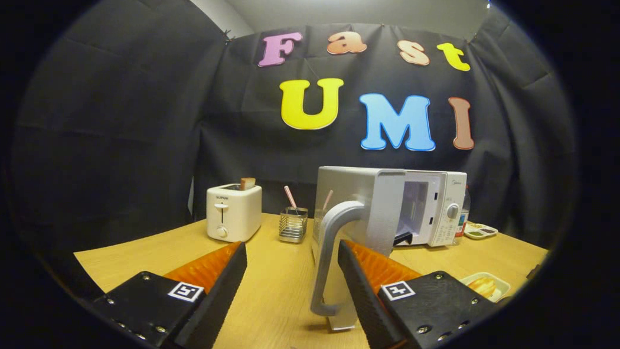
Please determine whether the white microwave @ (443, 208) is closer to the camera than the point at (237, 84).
yes
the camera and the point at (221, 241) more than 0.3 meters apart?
yes
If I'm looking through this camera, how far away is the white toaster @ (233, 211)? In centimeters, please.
45 centimeters
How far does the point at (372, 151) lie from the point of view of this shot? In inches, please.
31 inches
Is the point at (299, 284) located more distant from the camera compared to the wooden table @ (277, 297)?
yes
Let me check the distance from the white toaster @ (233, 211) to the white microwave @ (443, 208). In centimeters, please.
54 centimeters
